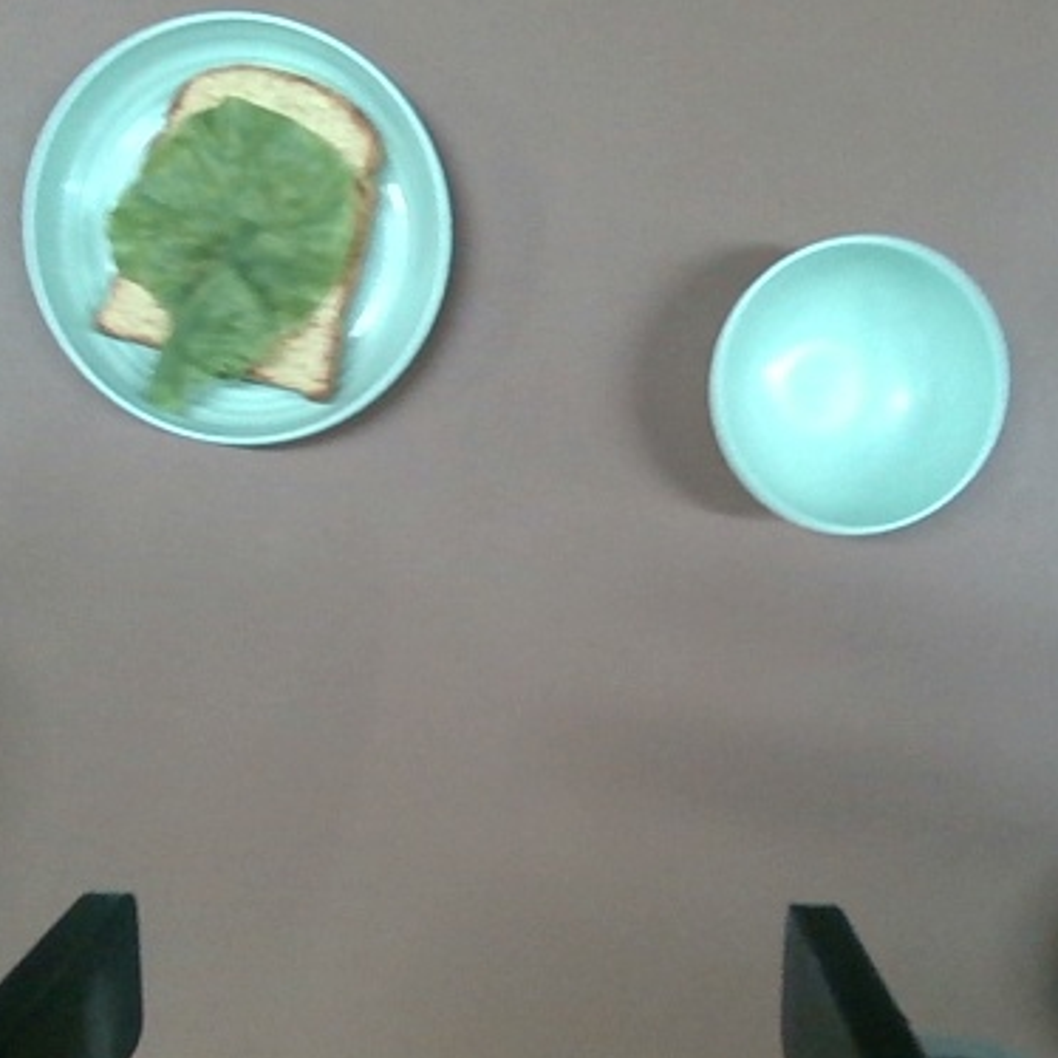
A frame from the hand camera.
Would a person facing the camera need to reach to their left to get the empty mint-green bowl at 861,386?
Yes

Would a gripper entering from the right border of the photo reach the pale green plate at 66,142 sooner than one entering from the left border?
No

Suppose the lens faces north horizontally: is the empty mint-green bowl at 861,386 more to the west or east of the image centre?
East

